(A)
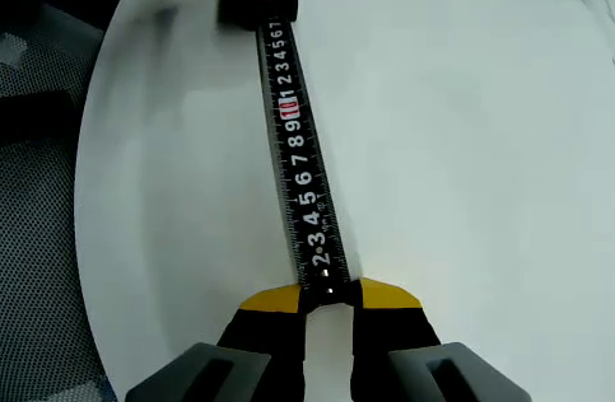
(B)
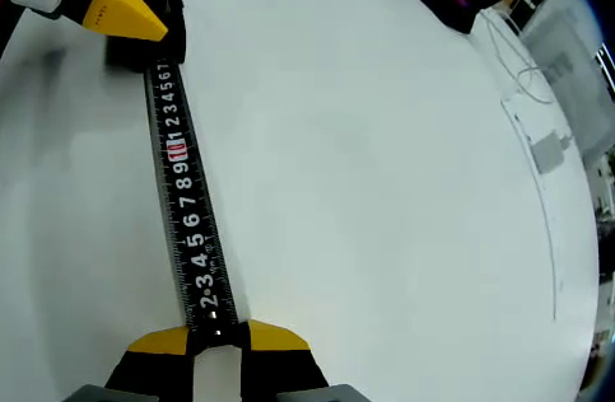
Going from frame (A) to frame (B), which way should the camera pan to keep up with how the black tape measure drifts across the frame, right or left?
left

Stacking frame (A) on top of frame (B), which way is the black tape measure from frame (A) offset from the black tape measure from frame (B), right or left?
right

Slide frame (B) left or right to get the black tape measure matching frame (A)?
right

